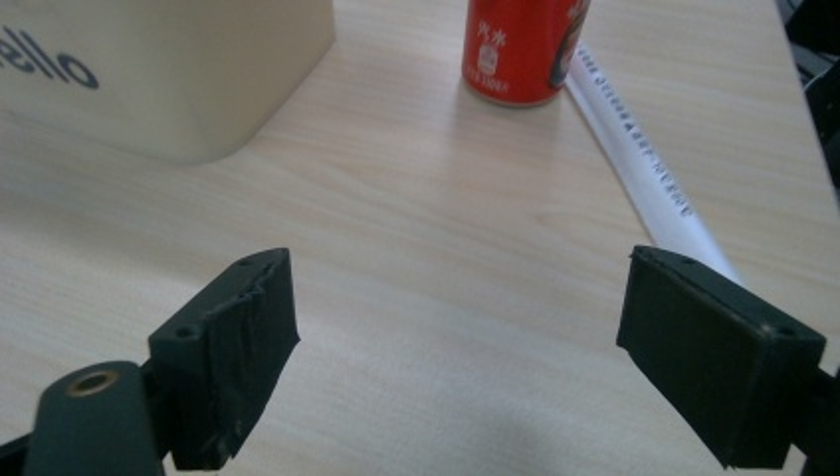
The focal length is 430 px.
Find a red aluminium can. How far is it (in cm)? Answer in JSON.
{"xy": [524, 34], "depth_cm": 19.7}
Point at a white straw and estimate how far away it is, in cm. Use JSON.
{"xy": [678, 233], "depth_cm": 17.5}
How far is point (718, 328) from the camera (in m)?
0.070
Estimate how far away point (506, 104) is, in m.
0.228
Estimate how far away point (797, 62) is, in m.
1.361
